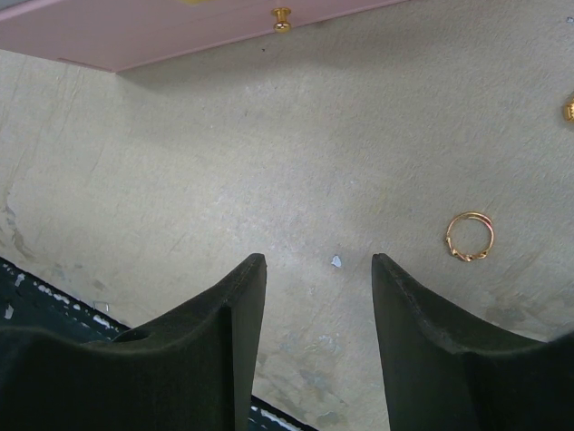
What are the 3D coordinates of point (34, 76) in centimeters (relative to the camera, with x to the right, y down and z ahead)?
(-15.5, -8.6, 25.7)

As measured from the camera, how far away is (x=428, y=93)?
165 millimetres

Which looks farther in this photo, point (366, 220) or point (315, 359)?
point (315, 359)

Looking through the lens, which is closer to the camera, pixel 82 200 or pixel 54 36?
pixel 54 36

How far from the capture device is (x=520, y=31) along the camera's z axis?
148 mm

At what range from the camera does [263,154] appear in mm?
202

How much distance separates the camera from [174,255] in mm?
235

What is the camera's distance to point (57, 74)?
249 mm

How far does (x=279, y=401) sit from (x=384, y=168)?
14.3 centimetres

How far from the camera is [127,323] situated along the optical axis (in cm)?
26.0

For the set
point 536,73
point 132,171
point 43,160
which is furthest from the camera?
point 43,160

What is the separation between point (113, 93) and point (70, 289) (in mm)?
135

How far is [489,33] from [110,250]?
23.7 centimetres

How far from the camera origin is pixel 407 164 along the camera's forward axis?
173mm

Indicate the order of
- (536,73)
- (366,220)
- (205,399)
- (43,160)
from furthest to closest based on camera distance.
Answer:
(43,160) → (366,220) → (536,73) → (205,399)

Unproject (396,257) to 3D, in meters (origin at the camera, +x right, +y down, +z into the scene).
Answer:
(0.052, 0.020, 0.182)

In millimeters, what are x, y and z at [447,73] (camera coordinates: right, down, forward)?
(68, -60, 161)

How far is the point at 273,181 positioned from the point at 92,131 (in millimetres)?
121

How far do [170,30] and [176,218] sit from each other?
100 millimetres

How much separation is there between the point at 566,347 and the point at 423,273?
0.488 feet

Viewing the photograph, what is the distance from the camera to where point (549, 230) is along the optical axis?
0.505 feet

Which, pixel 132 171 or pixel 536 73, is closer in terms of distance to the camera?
pixel 536 73

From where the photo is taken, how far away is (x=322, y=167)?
0.190 metres
